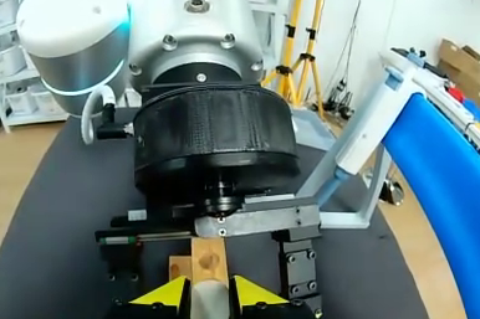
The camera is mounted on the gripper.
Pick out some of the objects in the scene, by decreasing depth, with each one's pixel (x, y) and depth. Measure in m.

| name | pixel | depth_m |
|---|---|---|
| white metal shelf | [32, 117] | 1.825 |
| white storage bin | [21, 102] | 1.739 |
| white storage bin | [44, 99] | 1.699 |

